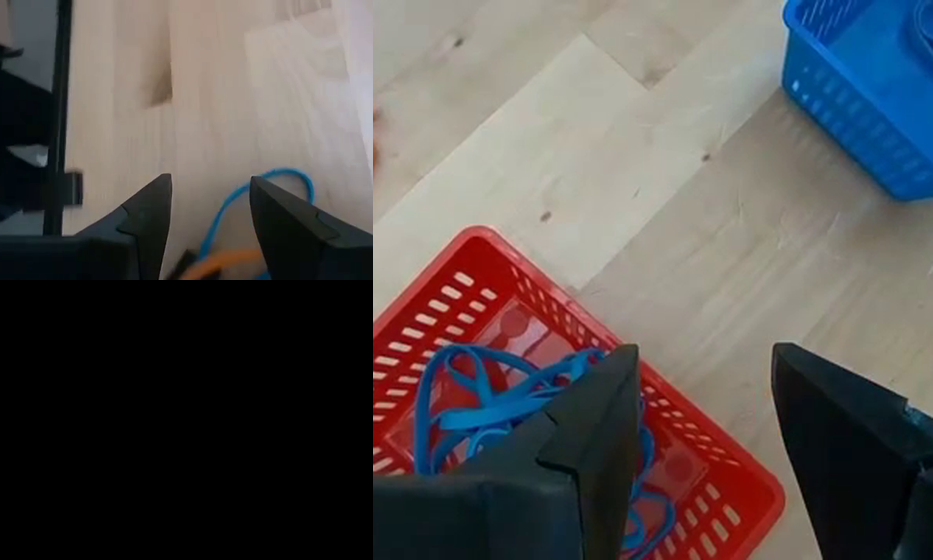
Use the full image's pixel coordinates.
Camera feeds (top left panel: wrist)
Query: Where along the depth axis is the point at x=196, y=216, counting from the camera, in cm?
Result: 14 cm from the camera.
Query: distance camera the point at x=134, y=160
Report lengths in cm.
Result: Depth: 16 cm.
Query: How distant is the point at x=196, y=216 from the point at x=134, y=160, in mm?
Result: Roughly 53 mm in a straight line.
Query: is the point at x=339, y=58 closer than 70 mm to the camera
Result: No.
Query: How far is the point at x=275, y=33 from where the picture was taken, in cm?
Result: Roughly 14 cm.
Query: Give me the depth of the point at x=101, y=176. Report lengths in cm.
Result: About 17 cm.
